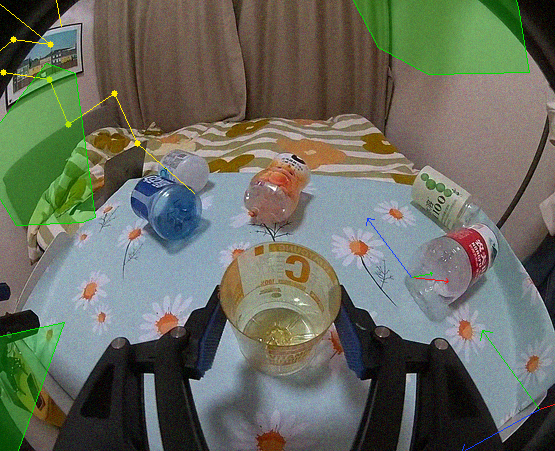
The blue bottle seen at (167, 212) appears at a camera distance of 20.5 centimetres.
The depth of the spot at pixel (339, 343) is 15.0 centimetres.
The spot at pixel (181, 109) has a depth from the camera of 126.2 centimetres.
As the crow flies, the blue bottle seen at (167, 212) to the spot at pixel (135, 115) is 172.0 centimetres.
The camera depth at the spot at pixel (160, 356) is 5.8 centimetres.
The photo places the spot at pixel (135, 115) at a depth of 120.9 centimetres.
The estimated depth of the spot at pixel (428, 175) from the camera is 24.0 centimetres.
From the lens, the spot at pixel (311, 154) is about 82.6 centimetres away.
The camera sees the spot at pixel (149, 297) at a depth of 18.1 centimetres.
